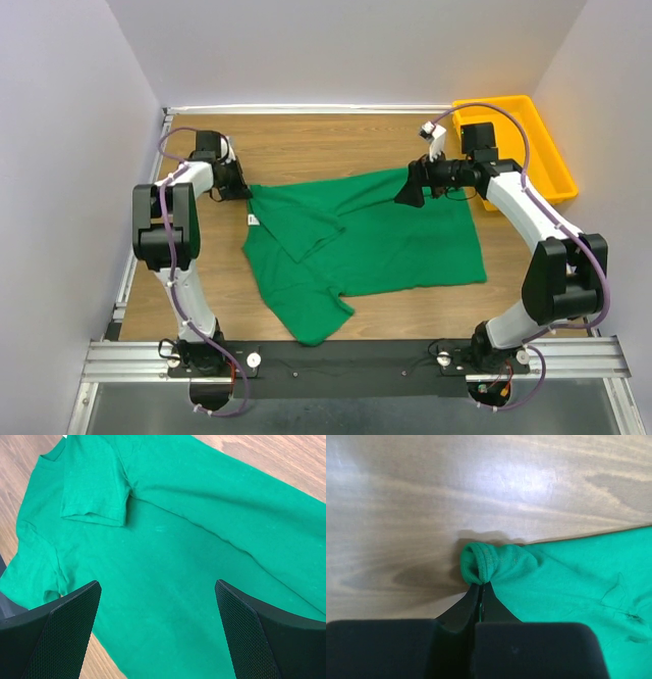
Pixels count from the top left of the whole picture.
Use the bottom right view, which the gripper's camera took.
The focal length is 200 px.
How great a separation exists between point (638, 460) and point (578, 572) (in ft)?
0.36

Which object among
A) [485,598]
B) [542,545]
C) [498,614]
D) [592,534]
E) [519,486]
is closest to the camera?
[498,614]

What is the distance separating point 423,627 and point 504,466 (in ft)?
0.39

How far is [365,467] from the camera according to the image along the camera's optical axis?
0.10 meters

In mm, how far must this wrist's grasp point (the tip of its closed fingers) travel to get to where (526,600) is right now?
50

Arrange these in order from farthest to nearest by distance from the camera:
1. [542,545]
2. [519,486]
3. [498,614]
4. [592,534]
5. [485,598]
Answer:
[592,534] → [542,545] → [519,486] → [485,598] → [498,614]

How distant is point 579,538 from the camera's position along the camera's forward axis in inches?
7.09

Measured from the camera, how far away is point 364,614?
12.8 cm

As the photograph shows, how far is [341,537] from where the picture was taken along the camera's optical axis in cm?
10.7

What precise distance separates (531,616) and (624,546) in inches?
4.83

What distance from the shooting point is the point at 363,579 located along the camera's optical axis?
120 millimetres

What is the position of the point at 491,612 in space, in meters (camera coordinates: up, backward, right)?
(-0.023, -0.086, 0.001)

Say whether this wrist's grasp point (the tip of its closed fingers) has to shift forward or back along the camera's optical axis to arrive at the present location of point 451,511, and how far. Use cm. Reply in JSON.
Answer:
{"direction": "back", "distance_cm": 2.5}

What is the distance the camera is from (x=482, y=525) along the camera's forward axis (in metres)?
0.14

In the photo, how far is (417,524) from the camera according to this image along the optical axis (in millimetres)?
120

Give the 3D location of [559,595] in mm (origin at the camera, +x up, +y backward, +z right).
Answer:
(-34, -190, 66)

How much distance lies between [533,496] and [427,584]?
9.8cm

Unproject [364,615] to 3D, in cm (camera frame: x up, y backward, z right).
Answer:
(-3.6, -12.8, -8.2)

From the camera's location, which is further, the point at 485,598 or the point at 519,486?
the point at 519,486

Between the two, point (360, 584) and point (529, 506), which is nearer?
point (360, 584)

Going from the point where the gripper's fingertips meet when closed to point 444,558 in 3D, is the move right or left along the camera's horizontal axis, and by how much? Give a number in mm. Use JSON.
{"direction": "left", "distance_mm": 25}

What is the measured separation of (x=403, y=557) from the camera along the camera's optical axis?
124mm

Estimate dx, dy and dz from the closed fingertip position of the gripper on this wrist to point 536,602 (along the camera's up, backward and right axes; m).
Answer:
(-0.023, -0.033, 0.048)

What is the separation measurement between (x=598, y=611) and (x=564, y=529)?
4.77 inches

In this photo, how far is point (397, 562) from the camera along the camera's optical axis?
4.87 inches

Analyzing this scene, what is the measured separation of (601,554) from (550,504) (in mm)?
86

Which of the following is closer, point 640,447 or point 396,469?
point 396,469
